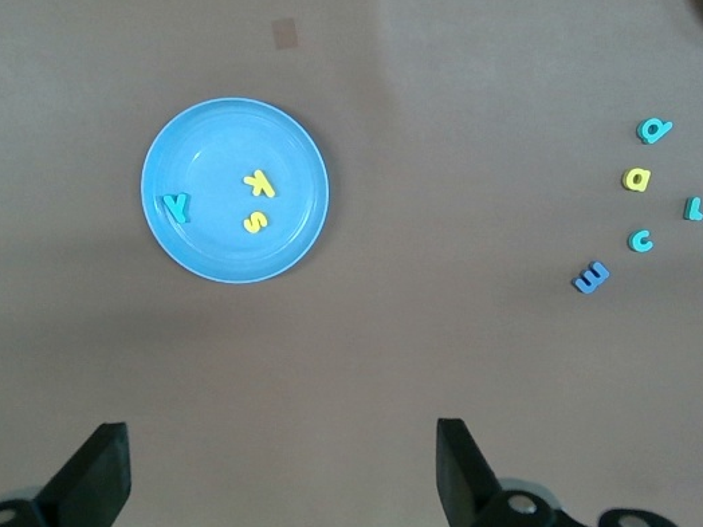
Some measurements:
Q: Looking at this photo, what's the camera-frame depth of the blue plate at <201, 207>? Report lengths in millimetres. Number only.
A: 572
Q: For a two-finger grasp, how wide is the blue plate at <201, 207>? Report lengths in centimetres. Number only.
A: 19.8
